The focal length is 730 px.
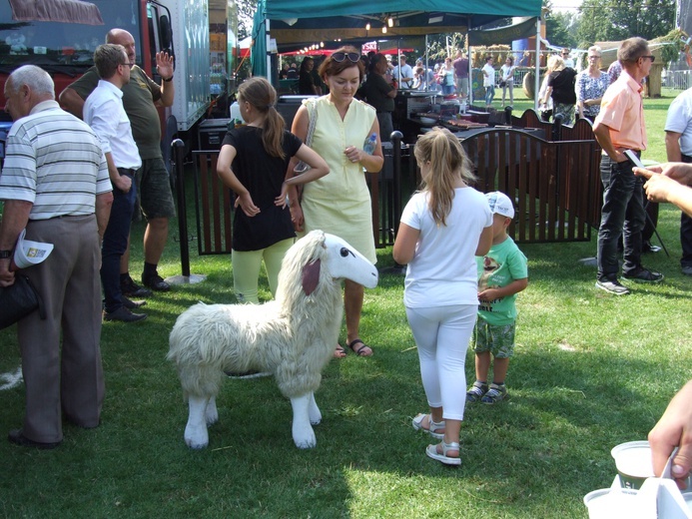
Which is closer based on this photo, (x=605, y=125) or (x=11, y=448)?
(x=11, y=448)

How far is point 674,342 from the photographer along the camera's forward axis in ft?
17.4

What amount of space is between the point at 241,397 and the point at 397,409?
37.7 inches

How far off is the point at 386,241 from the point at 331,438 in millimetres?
4065

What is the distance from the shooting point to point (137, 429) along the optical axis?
406cm

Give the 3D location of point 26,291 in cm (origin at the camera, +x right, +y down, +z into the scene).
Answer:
(-159, 16, 363)

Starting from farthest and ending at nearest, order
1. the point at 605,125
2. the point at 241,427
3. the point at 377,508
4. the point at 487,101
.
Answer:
the point at 487,101, the point at 605,125, the point at 241,427, the point at 377,508

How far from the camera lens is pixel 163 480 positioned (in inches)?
139

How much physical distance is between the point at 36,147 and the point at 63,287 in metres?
0.74

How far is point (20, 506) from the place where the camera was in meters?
3.30

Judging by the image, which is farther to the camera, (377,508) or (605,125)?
(605,125)

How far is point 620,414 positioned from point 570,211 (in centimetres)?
377

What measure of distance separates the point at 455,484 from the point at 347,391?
1.22 metres

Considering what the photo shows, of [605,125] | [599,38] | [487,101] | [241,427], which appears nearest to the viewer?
[241,427]

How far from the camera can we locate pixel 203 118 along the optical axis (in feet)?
55.2

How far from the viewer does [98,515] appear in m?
3.23

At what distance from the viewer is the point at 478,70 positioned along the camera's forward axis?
25.2m

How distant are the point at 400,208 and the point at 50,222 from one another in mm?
4247

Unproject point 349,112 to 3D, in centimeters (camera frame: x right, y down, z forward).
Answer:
(3, -95, 473)

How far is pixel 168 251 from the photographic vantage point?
8453mm

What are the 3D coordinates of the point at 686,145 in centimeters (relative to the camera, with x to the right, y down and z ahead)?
(314, -105, 673)

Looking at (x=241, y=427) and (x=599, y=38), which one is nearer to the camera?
(x=241, y=427)

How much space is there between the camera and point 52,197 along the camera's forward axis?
12.3 ft
